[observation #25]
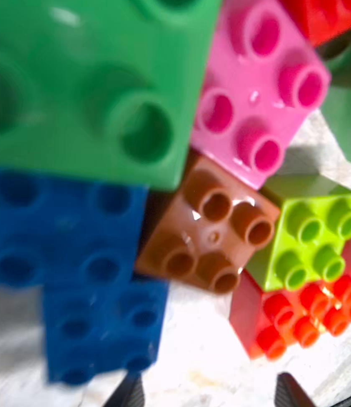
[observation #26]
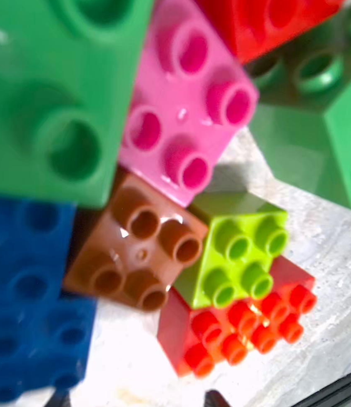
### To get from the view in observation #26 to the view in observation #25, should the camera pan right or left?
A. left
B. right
A

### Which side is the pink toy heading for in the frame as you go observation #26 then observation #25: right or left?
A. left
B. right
B

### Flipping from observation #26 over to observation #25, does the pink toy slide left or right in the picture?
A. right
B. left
A

